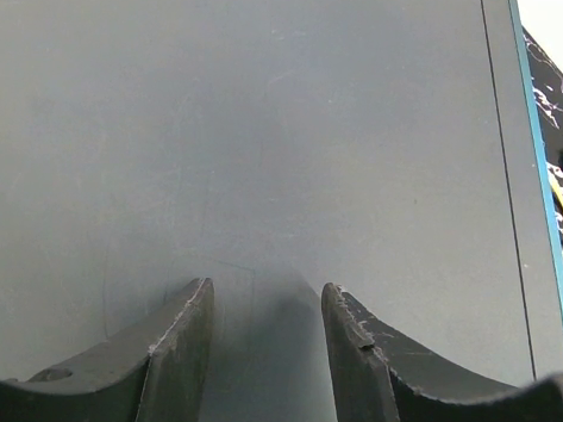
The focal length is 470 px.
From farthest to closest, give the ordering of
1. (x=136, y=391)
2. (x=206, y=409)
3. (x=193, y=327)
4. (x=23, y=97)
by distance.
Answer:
(x=23, y=97) → (x=206, y=409) → (x=193, y=327) → (x=136, y=391)

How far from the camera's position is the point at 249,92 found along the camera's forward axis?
0.185 meters

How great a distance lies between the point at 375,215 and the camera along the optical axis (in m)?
0.177

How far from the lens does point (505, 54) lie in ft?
0.725

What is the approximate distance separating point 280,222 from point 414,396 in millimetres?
112

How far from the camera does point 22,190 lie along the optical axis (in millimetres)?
153

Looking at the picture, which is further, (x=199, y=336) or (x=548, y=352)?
(x=548, y=352)

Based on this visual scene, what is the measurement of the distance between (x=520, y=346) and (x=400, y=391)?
0.415 ft

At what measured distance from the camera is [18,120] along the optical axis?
0.161 meters

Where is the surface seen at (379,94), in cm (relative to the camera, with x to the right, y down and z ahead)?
(4.1, -4.9, 19.9)

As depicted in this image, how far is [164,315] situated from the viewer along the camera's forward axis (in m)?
0.109

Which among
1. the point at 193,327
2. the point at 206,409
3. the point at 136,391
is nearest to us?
the point at 136,391

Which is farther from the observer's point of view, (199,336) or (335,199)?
(335,199)

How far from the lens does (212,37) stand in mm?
191

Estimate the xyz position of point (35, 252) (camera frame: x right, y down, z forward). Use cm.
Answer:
(-8.0, 1.3, 14.7)

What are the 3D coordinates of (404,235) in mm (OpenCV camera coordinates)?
(47, 9, 177)

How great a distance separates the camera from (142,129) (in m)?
0.170

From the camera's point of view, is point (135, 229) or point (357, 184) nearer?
point (135, 229)

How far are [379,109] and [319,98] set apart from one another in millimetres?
26

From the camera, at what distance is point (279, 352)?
0.153 meters

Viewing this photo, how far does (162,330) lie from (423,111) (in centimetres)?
14.9

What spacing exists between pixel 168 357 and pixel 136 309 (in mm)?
60

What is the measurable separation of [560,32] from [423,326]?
2.269 feet
